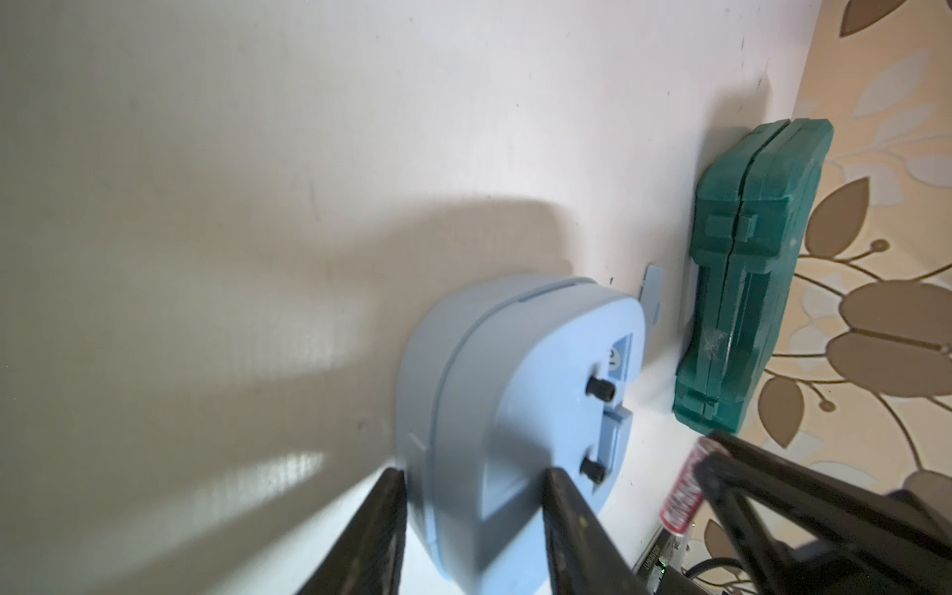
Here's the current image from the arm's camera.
> how far left right up down to get on the alarm located at (489, 370)
A: 3 mm right; 37 mm up
B: 3 mm right; 37 mm down
A
> From this vantage point, how far off is the alarm located at (489, 370)?
A: 128 mm
B: 80 mm
B
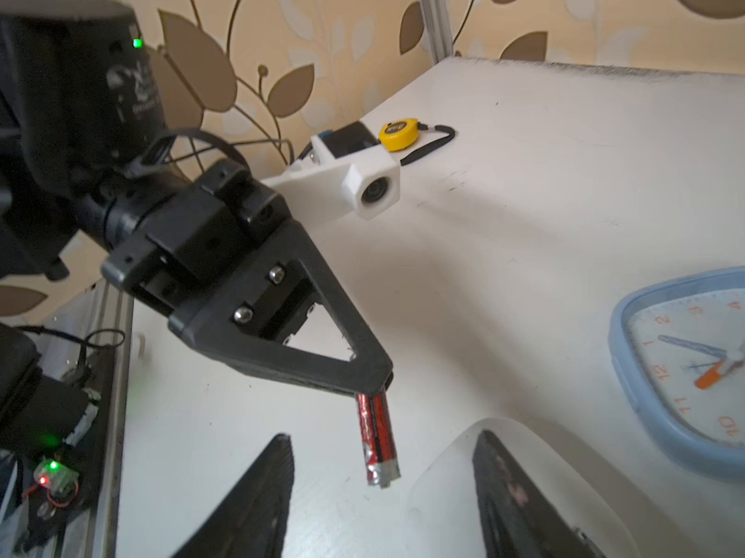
> From this vantage point, how far off is the red-and-black battery located at (377, 437)?
A: 59 mm
B: 280 mm
C: 27 mm
D: 129 mm
D
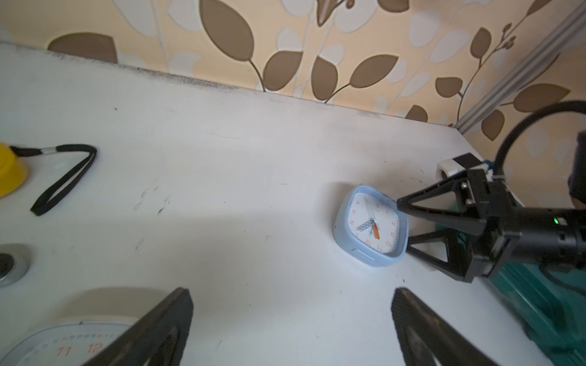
> From this vantage point, how far off is the white dial located at (63, 339)?
A: 140 mm
B: 210 mm
A
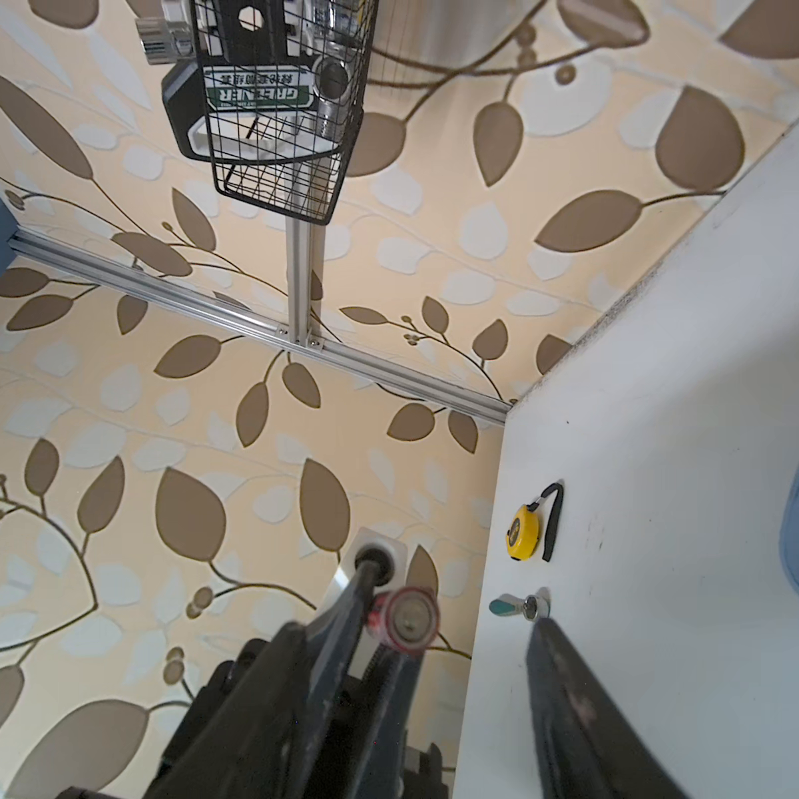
> From this vantage point, how far off is the green-and-black tool holder located at (258, 93)?
A: 304 mm
B: 642 mm
A
